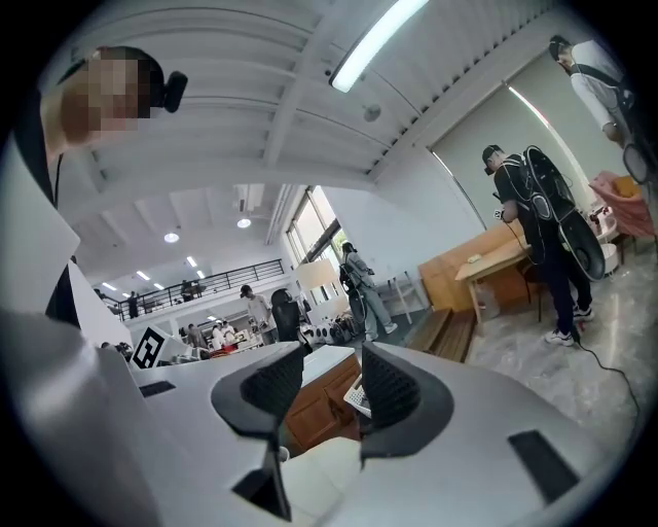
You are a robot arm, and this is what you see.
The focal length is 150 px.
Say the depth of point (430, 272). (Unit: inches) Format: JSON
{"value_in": 91.2}
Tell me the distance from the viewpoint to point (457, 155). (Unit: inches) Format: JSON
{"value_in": 65.6}
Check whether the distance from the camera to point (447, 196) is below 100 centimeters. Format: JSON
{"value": false}
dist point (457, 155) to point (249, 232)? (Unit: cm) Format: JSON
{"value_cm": 687.7}
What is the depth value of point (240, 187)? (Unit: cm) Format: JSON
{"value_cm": 366.6}
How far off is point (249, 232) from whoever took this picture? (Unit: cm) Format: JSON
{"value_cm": 597.9}
